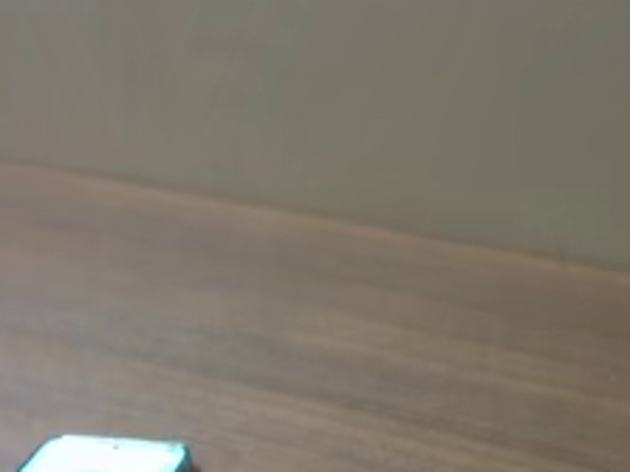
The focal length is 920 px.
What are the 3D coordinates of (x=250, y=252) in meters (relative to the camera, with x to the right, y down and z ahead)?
(-0.040, 0.012, 0.652)

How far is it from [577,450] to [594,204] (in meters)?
0.223

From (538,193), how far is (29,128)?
1.412 ft

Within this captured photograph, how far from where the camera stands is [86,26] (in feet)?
2.455

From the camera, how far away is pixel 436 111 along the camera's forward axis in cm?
62.8

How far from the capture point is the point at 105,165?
0.791 meters

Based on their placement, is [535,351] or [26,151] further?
[26,151]

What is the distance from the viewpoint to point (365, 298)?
0.581m

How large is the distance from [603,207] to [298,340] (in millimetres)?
223

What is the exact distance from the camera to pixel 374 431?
446 mm

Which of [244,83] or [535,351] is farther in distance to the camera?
[244,83]

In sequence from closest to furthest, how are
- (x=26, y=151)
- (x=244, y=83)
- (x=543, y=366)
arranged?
(x=543, y=366) < (x=244, y=83) < (x=26, y=151)

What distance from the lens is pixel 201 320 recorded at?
0.562 meters

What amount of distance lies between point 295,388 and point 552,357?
14.4 cm

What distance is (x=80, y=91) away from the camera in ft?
2.542

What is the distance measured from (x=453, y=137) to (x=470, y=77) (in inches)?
1.72

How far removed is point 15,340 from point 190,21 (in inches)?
10.74

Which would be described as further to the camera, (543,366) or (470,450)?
(543,366)

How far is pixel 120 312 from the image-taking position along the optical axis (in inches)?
22.58

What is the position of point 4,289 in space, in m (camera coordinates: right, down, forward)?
(-0.183, 0.034, 0.608)

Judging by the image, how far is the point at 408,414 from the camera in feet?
1.509

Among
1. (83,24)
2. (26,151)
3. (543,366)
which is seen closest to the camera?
(543,366)

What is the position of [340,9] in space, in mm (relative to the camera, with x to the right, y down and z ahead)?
(21, -153, 638)
